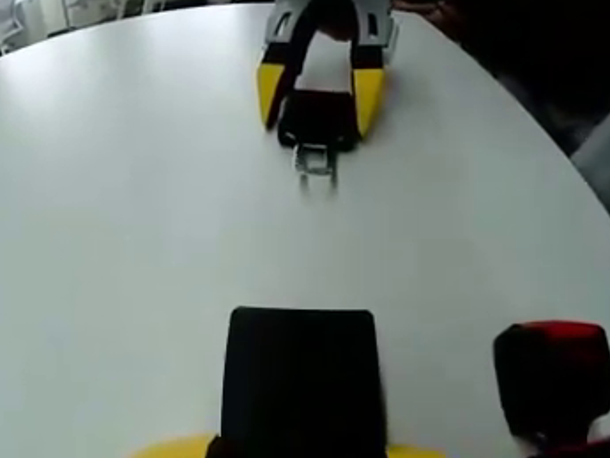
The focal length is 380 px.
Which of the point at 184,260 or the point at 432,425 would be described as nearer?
the point at 432,425

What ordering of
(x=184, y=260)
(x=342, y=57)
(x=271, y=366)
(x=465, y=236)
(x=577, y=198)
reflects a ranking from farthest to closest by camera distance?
(x=342, y=57)
(x=577, y=198)
(x=465, y=236)
(x=184, y=260)
(x=271, y=366)

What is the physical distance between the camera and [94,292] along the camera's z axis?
0.16 metres

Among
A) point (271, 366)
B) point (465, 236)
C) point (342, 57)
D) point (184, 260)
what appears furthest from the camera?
point (342, 57)

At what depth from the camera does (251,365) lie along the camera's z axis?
0.347 feet

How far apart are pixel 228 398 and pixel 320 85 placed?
0.956 feet

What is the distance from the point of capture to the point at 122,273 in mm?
165

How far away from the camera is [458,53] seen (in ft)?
1.40

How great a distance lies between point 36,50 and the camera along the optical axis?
0.50 meters

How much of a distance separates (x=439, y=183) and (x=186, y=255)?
0.16 metres

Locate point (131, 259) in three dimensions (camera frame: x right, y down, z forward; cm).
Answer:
(-8.5, 1.4, 17.0)

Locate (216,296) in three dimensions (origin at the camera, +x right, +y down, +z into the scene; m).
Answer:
(-0.039, 0.029, 0.160)

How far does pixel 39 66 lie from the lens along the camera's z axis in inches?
16.04

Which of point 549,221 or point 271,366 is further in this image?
point 549,221

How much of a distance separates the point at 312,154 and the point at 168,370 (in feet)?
0.50

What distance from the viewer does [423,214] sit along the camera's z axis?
0.20m

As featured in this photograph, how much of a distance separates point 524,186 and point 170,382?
25.0 centimetres

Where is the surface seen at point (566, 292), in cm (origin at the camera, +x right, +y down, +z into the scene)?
(14.9, 3.2, 17.3)

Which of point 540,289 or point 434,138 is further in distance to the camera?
point 434,138

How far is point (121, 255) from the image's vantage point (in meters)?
0.17

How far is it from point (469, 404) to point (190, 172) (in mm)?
193

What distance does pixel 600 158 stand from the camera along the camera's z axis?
9.91 inches

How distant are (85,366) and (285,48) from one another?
0.24 metres
